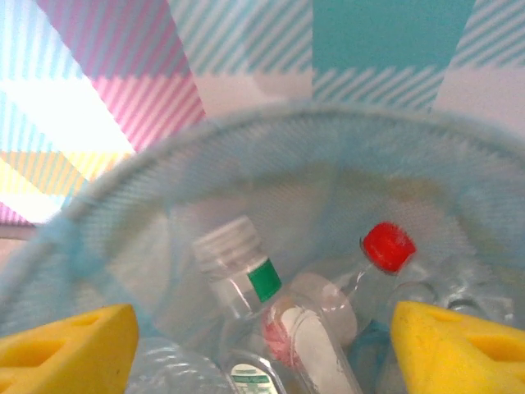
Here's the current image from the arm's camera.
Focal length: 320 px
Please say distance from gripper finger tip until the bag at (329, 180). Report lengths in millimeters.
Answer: 110 millimetres
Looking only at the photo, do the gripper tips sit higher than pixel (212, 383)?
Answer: yes
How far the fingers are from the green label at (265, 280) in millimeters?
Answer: 97 millimetres
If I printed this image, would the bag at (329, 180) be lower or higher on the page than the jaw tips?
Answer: higher
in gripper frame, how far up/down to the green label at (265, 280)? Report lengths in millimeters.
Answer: 54 millimetres down
